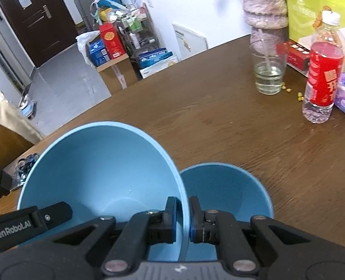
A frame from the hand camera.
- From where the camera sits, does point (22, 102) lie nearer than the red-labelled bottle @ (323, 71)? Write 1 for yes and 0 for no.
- 0
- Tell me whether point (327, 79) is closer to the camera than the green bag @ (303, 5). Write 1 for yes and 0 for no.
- 1
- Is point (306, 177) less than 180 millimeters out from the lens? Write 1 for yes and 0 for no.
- 0
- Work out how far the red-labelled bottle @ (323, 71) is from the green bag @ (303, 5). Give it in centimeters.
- 22.6 centimeters
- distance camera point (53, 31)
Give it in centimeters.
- 358.5 centimeters
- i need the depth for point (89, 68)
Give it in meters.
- 2.769 meters
